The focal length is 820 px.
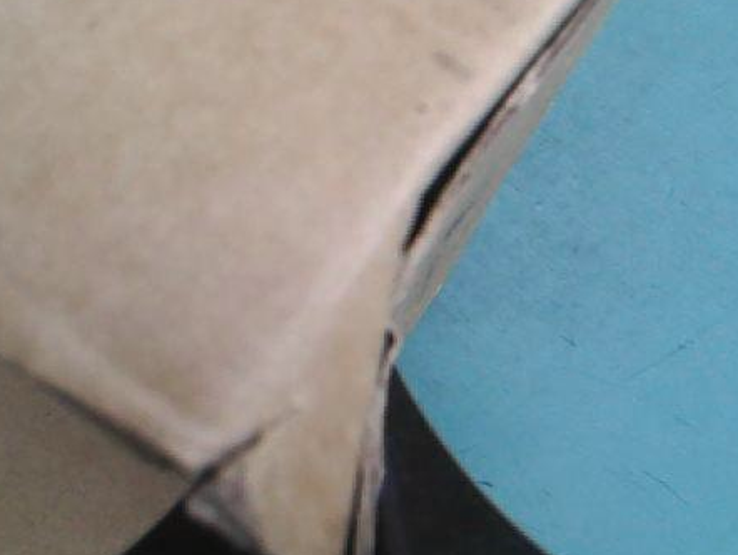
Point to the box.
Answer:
[127,94]

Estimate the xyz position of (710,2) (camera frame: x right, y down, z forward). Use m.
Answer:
(0.125, -0.101, 0.305)

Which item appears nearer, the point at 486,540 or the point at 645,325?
the point at 486,540

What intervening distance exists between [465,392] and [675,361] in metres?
0.073

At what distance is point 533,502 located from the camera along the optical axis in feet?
0.944

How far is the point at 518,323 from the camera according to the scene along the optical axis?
0.293 metres

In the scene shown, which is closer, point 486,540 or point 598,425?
point 486,540

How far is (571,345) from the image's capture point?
11.55 inches

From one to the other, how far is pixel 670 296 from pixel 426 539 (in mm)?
240

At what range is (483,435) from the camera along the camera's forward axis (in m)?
0.289

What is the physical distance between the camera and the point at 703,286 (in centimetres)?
29.7

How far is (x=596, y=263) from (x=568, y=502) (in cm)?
8.1

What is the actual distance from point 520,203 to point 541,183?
1.1cm

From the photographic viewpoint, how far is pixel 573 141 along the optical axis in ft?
0.983

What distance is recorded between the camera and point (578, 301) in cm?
29.5

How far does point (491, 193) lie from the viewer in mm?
293

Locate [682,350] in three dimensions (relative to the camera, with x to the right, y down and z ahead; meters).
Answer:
(0.107, 0.024, 0.295)

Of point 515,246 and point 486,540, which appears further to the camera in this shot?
point 515,246
